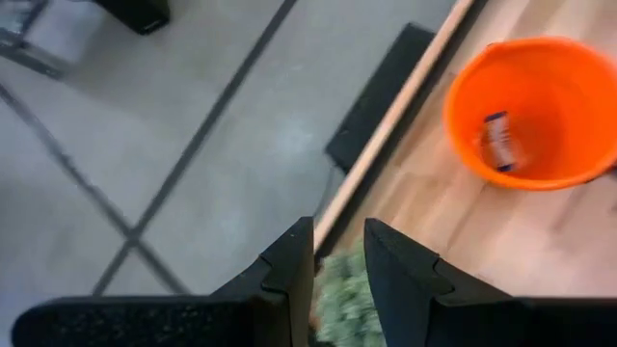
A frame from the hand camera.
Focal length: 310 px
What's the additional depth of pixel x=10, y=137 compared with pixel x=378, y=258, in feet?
7.3 feet
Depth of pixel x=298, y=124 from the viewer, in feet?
5.0 feet
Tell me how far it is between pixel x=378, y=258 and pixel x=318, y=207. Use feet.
4.3 feet
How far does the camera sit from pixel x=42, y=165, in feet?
7.0 feet
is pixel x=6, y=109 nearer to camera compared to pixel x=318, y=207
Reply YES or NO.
NO
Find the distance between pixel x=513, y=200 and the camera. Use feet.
1.4 feet
